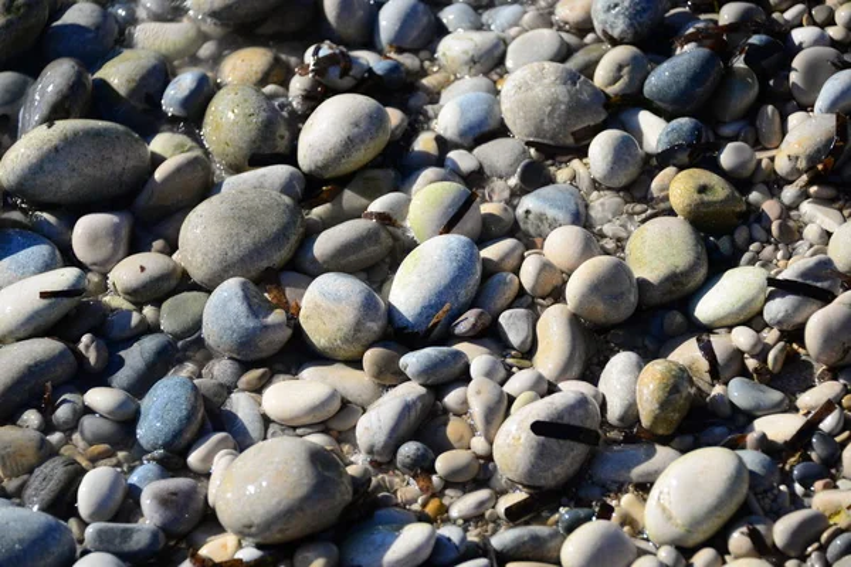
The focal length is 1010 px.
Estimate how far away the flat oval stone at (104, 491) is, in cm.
326.2
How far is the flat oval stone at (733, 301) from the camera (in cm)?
366.2
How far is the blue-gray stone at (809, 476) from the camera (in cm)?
315.2
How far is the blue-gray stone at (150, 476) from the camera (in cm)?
334.6
